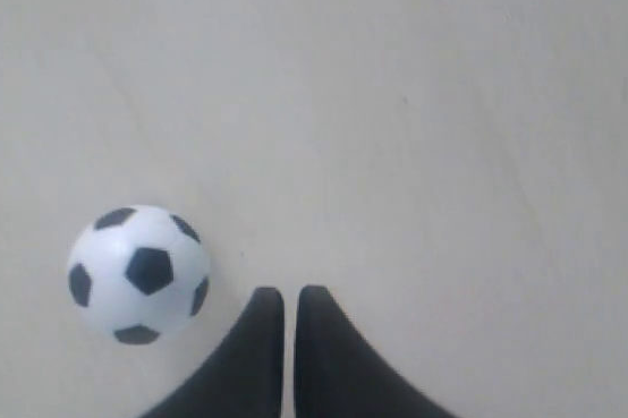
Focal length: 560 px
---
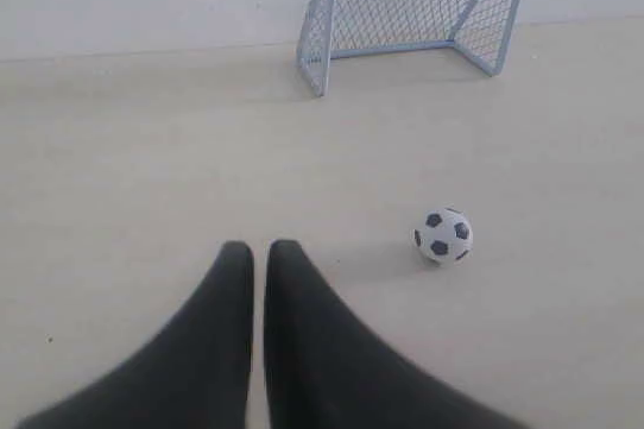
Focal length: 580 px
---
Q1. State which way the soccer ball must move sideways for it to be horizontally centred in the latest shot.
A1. left

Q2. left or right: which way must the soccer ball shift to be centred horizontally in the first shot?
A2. right

